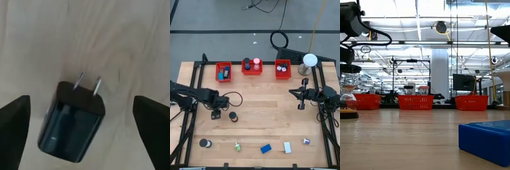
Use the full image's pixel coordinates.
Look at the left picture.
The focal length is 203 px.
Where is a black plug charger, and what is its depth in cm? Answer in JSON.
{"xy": [72, 122], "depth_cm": 11.5}
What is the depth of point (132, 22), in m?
0.125
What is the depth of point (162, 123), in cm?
8.0
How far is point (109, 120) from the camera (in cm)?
14.9
